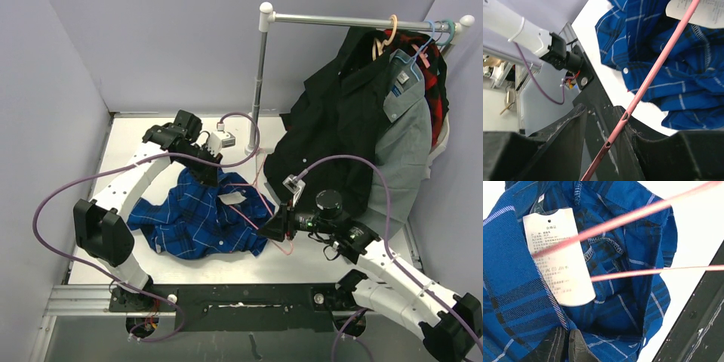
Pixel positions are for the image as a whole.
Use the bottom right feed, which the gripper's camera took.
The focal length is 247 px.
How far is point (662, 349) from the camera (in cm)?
41.5
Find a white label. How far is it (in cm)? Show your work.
Pixel: (558, 256)
Edge pixels: (546, 214), (571, 306)
Apparent size = √((571 - 546)² + (306 - 214)²) = 95 px
True size ≈ 8.9 cm
Depth = focal length × true size / apparent size = 247 × 8.9 / 95 = 23.1 cm
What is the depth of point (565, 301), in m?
0.212
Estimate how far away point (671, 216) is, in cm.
29.7
